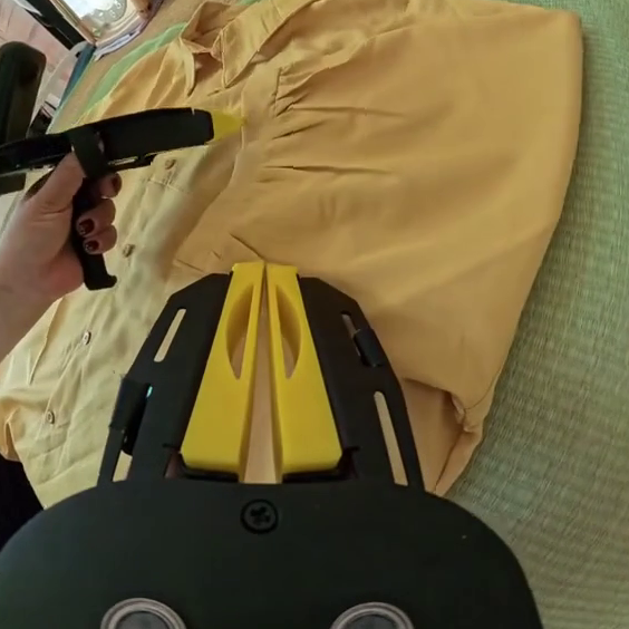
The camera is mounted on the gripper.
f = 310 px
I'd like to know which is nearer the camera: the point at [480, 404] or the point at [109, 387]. the point at [480, 404]
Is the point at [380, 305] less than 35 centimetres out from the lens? yes
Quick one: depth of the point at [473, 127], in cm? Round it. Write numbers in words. fourteen centimetres
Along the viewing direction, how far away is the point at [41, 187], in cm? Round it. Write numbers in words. twelve centimetres
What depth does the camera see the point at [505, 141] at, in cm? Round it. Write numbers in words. thirteen centimetres
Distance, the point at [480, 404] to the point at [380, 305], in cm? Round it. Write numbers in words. six centimetres
